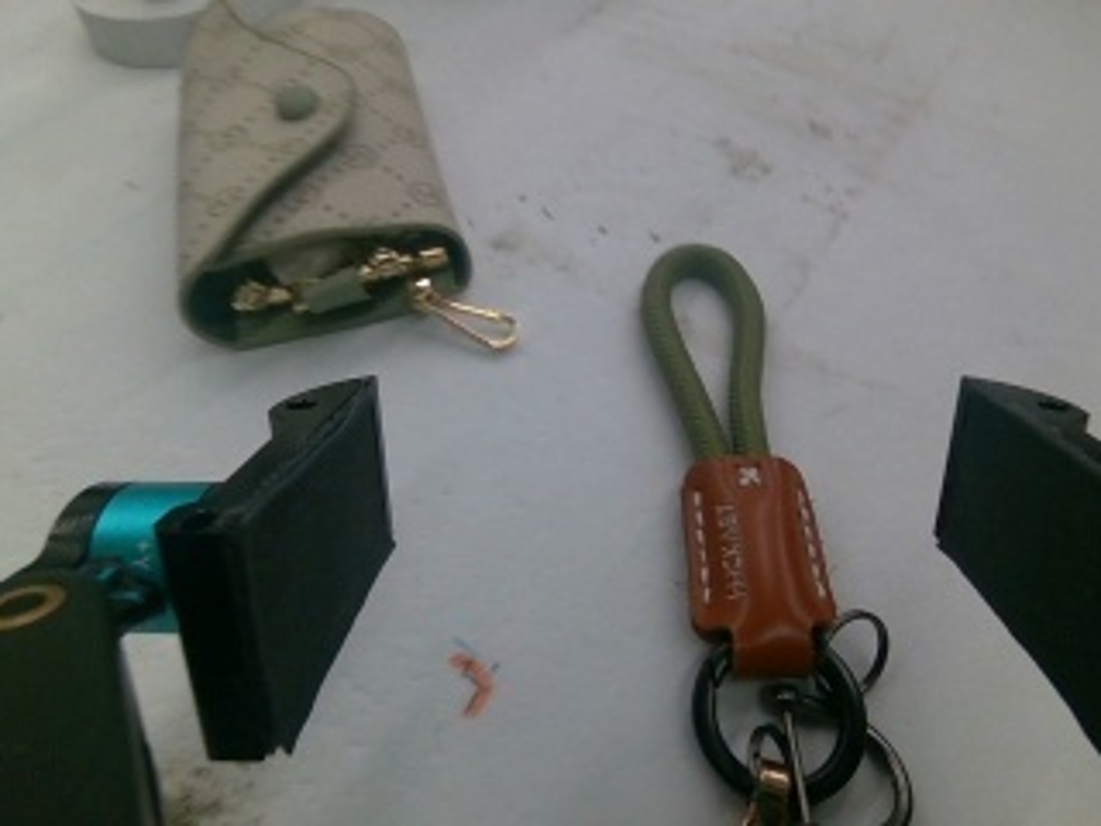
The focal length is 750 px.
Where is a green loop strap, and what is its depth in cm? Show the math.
Location: (707, 266)
Endpoints: (653, 353), (763, 348)
Size in the image = √((763 - 653)² + (353 - 348)²) = 110 px
Real size ≈ 2.5 cm
Distance = focal length · real size / size in the image = 750 · 2.5 / 110 = 17.0 cm
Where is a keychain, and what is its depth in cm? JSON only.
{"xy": [762, 607], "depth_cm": 12.4}
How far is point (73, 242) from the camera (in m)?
0.190
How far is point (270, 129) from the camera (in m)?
0.170
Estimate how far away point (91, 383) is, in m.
0.163
